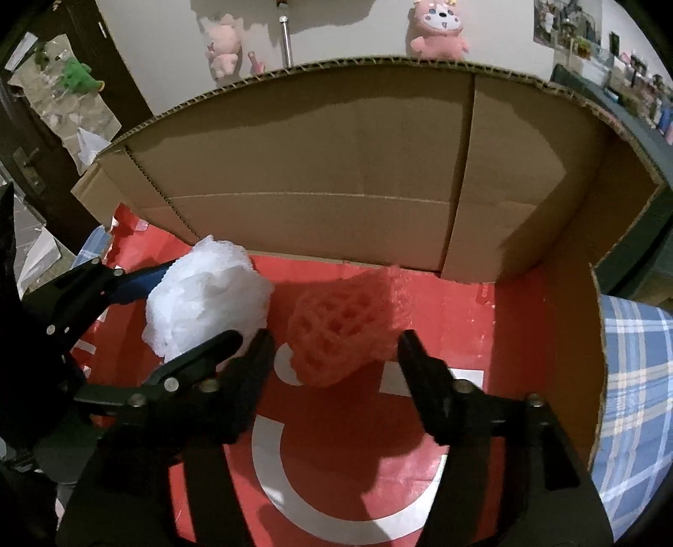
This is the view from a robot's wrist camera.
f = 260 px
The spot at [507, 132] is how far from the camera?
Looks like 7.3 cm.
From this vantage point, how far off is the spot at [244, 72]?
78.4 cm, roughly.
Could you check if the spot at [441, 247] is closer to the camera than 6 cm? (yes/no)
No
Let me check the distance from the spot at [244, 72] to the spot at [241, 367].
About 113.5 cm, straight-line.
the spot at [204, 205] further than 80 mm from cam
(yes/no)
Yes
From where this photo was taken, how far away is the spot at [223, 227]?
Around 19.2 cm.
